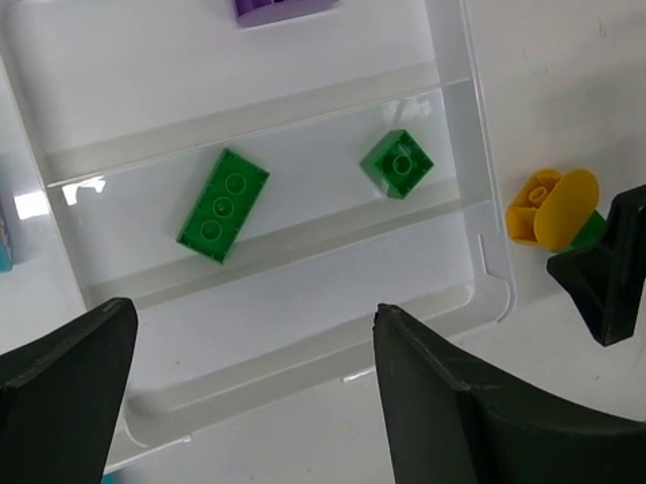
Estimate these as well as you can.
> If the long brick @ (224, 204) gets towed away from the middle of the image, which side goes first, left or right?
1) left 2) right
1
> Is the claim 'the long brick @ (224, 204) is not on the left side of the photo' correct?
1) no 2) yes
1
